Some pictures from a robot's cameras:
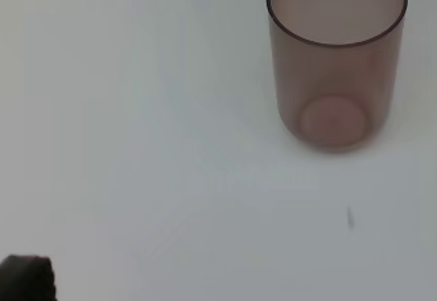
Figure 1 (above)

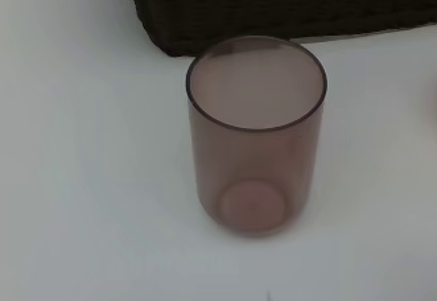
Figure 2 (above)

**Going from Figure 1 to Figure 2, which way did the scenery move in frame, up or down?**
down

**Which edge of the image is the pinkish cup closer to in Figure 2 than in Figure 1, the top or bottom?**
bottom

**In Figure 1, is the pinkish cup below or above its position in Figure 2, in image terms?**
above

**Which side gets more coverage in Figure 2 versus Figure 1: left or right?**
right

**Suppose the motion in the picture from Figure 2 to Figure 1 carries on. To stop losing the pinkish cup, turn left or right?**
right

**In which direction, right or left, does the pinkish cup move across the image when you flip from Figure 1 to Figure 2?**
left

